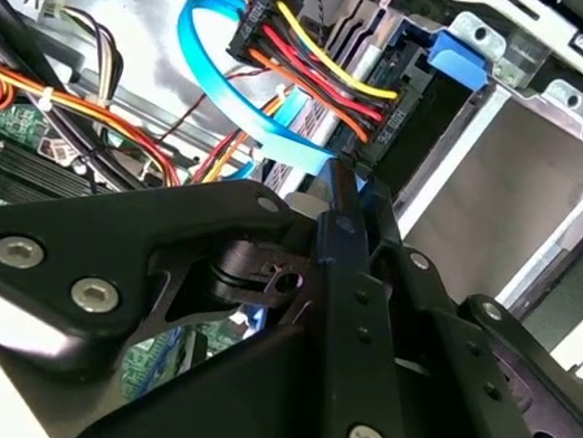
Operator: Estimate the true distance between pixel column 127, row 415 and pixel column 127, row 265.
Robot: It comes to 2.3 cm.
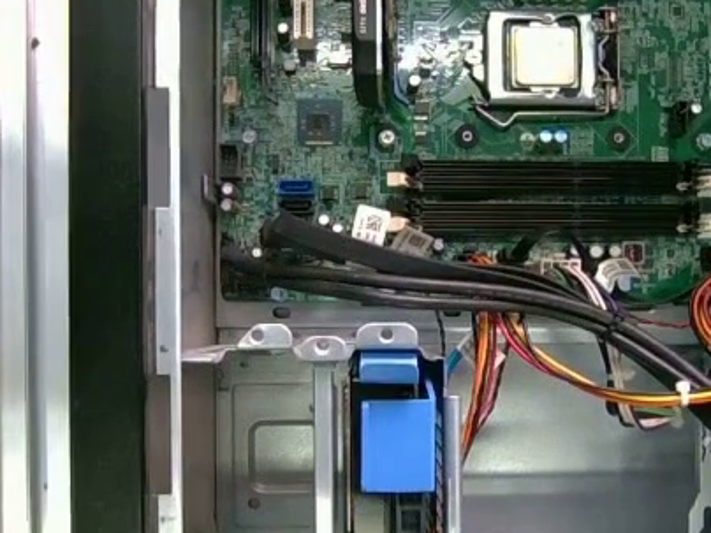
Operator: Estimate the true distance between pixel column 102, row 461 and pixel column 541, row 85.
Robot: It comes to 26.3 cm.
